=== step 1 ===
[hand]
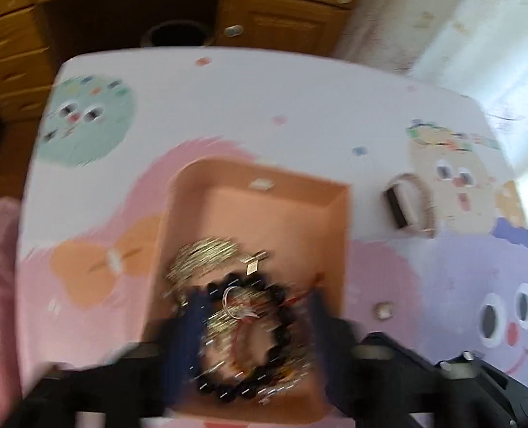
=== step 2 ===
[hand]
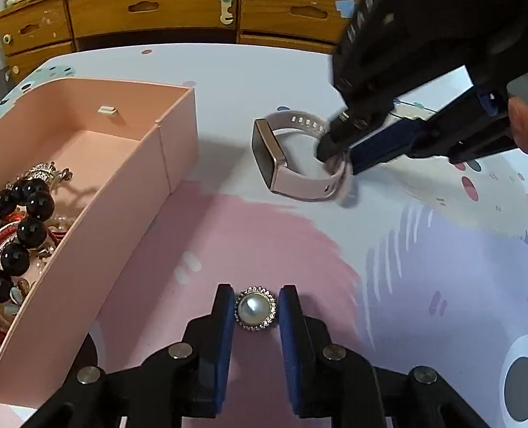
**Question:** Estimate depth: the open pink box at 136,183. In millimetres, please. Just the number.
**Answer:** 125

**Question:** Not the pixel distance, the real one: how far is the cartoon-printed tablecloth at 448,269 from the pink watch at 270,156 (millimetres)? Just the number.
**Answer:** 122

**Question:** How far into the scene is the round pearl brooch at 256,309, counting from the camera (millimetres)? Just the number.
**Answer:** 125

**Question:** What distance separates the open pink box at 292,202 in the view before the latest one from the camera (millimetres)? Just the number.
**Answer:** 255

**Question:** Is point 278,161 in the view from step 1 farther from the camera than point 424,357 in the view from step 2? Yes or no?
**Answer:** yes

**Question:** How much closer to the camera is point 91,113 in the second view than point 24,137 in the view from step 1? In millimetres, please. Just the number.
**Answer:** 667

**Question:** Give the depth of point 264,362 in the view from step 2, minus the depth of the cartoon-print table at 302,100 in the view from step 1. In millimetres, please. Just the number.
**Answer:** -199

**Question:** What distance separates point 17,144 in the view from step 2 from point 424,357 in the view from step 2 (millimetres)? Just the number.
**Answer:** 276

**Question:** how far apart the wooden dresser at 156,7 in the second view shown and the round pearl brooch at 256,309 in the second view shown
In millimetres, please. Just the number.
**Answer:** 779

